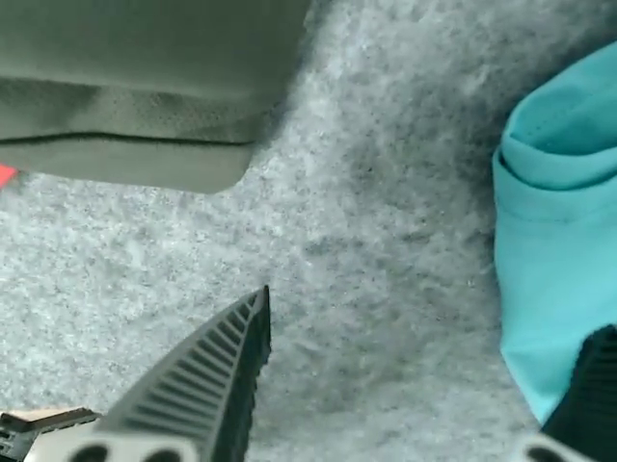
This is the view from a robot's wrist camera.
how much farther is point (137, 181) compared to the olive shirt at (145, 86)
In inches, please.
Depth difference is 1.1 in.

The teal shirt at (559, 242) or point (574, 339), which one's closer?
The closer one is the teal shirt at (559, 242).

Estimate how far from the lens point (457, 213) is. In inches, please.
The camera is 5.7 in from point (457, 213).

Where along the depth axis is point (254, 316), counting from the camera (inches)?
Depth: 4.5 in.

